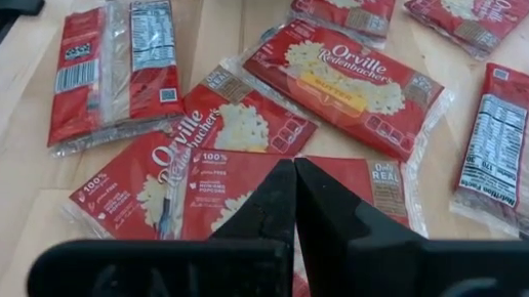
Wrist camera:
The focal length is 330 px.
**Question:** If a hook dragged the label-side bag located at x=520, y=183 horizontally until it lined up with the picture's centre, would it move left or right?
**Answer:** Left.

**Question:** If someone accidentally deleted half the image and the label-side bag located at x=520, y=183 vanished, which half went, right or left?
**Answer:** Right.

